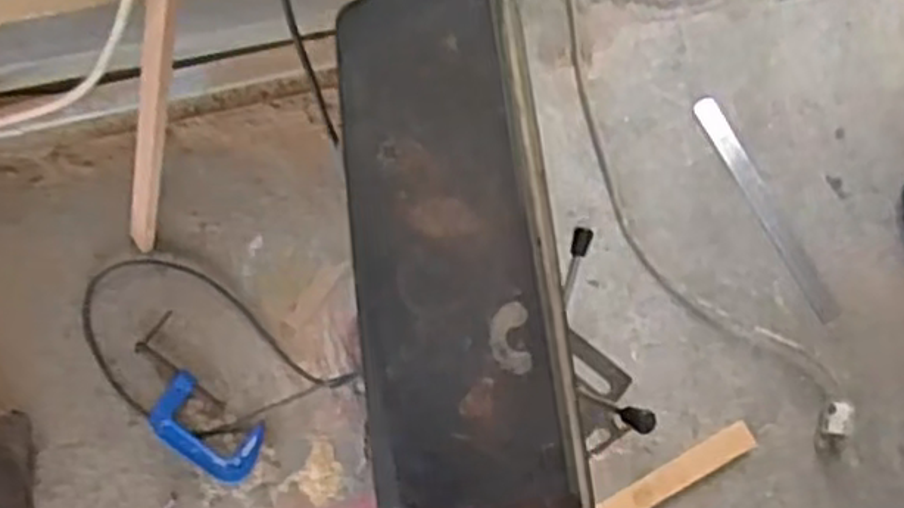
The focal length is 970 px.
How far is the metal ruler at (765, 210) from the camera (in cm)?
125.2
